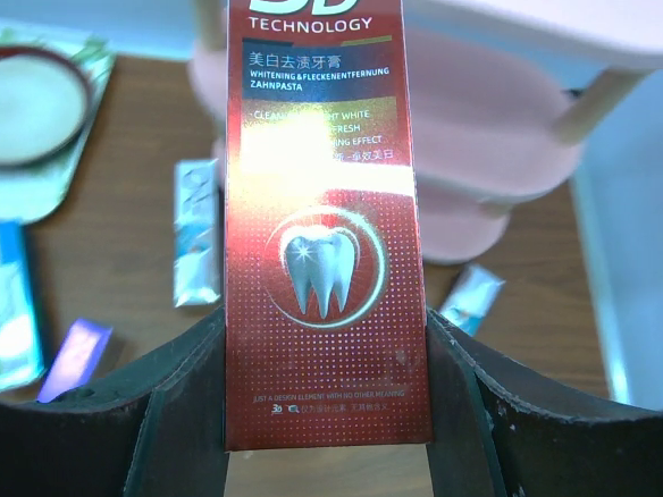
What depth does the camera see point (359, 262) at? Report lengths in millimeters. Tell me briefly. The distance from the camera to point (359, 262) is 124 millimeters.
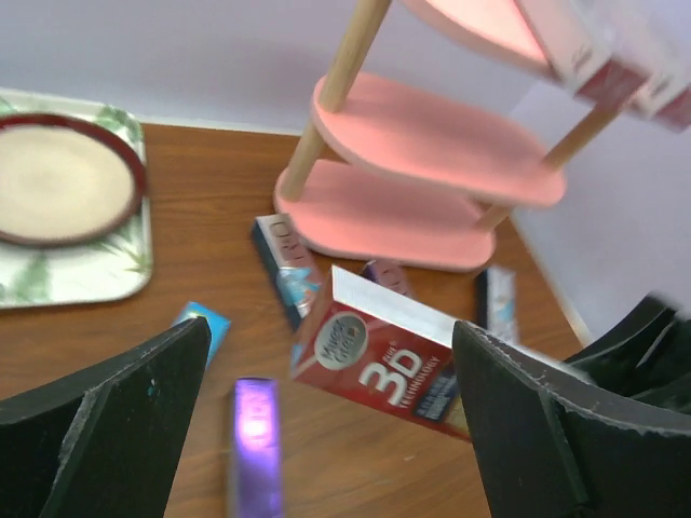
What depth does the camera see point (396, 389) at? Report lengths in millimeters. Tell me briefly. The distance from the camera to point (396, 389) is 234 millimeters.
